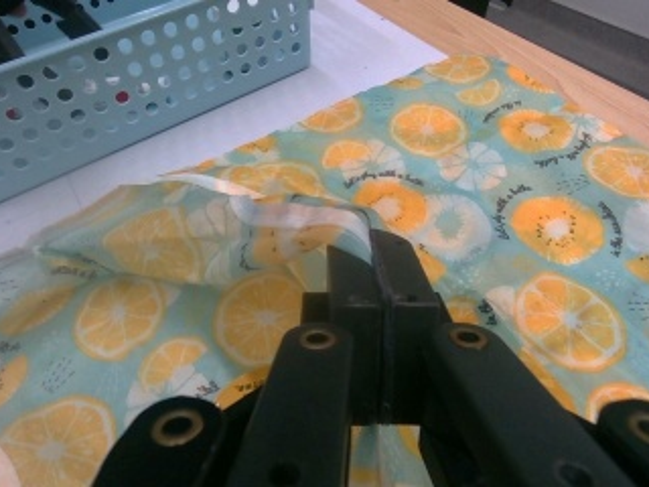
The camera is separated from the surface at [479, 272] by 23.2 cm.
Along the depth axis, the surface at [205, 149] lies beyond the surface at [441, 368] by 24.2 cm.
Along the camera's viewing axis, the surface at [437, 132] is 29.8 cm out.
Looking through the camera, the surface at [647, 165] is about 25.8 cm away.
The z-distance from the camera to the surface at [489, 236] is 24.5 cm.
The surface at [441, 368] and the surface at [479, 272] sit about 17.7 cm from each other.
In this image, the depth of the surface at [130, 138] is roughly 31.0 cm.
